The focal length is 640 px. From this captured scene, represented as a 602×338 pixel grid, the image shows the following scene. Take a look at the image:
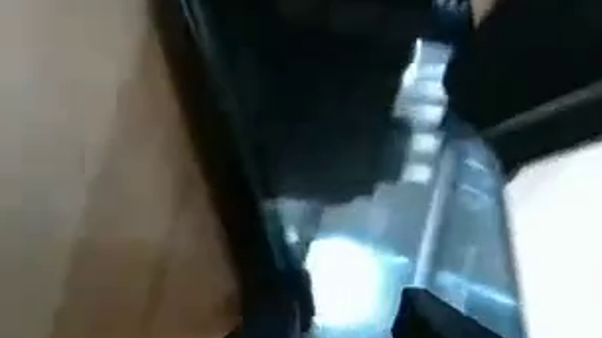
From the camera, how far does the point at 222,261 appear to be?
0.388 ft

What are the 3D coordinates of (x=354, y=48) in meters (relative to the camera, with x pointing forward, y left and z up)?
(0.124, -0.010, 0.023)

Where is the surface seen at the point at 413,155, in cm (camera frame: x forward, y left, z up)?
(13.6, -2.4, 0.3)

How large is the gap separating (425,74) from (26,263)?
0.286 feet

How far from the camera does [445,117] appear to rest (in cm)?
14.2

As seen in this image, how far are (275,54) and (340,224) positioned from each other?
0.034 metres

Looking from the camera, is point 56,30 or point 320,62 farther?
point 320,62

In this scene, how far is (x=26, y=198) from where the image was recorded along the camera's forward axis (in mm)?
94

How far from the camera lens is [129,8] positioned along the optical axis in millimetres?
105

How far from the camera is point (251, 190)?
0.109 meters

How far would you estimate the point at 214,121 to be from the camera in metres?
0.116

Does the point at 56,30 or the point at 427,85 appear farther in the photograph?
the point at 427,85

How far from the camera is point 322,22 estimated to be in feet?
0.388

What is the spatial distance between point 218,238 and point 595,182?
0.165m

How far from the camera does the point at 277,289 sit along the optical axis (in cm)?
11.5

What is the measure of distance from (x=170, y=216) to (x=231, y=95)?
24mm

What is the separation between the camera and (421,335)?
88 mm

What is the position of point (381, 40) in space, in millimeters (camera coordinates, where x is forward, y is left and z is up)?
(129, -16, 25)
